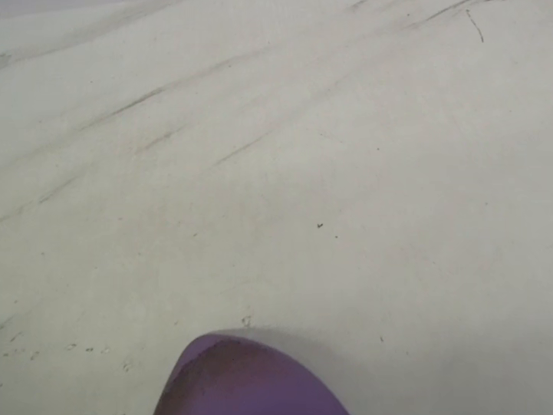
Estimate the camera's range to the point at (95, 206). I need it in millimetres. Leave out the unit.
245

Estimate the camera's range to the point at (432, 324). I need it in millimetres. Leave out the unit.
185

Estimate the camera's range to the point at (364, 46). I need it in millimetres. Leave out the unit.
306

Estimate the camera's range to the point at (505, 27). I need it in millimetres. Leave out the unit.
304

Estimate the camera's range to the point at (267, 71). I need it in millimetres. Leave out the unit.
298

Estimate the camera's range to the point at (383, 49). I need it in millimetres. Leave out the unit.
302

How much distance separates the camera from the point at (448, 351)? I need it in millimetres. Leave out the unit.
177

